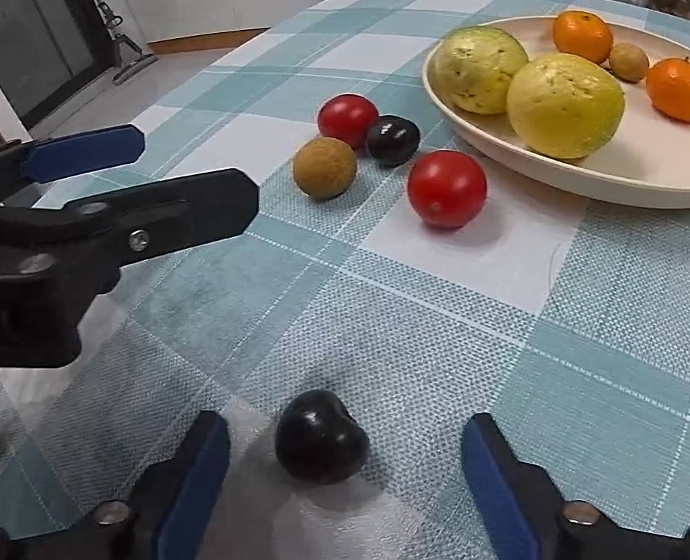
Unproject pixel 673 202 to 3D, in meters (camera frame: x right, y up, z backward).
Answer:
(0.124, 0.032, -0.141)

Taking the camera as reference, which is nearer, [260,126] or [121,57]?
[260,126]

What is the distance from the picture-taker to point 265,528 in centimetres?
11.9

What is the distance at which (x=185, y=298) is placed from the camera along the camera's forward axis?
189 mm

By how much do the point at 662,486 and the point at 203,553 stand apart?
13.7 cm

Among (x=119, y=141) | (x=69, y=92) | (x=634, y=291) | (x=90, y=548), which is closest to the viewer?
(x=90, y=548)

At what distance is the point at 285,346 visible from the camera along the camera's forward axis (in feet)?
0.53

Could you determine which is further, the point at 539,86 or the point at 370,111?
the point at 370,111

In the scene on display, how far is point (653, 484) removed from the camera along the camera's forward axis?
99 millimetres

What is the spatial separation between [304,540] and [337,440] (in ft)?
0.11

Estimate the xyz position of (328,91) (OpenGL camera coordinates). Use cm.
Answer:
(-1.1, 12.6, -28.8)

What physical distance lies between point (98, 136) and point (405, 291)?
0.494 feet

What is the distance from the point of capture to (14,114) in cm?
117.4

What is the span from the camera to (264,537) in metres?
0.12

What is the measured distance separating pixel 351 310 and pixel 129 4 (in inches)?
99.10

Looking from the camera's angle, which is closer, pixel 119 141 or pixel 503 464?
pixel 503 464

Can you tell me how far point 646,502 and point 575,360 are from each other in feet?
0.17

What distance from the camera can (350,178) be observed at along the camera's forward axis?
0.20 meters

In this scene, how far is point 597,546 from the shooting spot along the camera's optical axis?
0.06 metres

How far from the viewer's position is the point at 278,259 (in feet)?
0.63

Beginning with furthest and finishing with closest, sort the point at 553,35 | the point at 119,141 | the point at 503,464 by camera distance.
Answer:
the point at 553,35 > the point at 119,141 > the point at 503,464

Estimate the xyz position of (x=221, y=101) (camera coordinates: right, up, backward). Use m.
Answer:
(-0.093, 0.136, -0.322)

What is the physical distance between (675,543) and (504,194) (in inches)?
6.06
